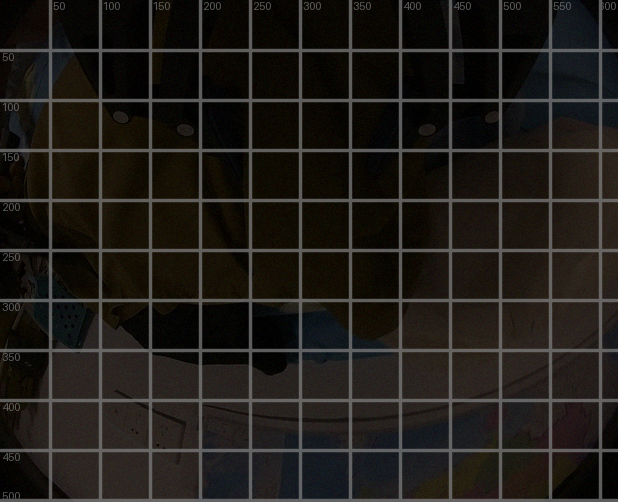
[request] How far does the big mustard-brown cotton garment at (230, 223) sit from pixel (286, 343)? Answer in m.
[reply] 0.244 m
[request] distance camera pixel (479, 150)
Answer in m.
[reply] 0.127 m
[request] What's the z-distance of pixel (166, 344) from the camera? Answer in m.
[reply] 0.357 m
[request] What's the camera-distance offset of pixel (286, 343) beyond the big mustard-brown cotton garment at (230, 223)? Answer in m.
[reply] 0.179 m
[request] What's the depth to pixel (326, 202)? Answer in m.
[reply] 0.127 m
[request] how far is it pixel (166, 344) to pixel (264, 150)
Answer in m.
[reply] 0.423 m
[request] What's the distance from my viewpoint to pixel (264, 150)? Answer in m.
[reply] 0.107 m
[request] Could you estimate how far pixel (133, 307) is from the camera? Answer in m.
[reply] 0.280 m
